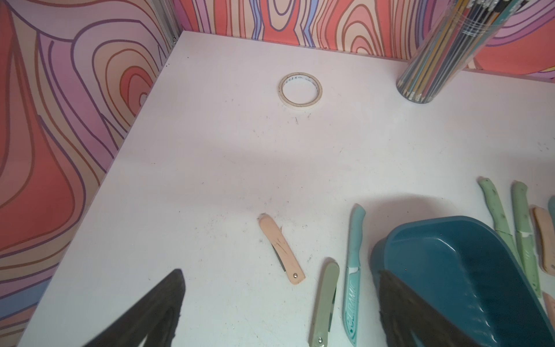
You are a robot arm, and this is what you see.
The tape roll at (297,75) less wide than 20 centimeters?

yes

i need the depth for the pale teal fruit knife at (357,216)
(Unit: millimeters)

Maybe 300 millimeters.

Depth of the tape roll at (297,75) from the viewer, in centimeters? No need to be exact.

About 42 centimeters.

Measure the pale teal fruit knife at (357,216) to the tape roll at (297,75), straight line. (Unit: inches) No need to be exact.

Roughly 12 inches in a straight line.

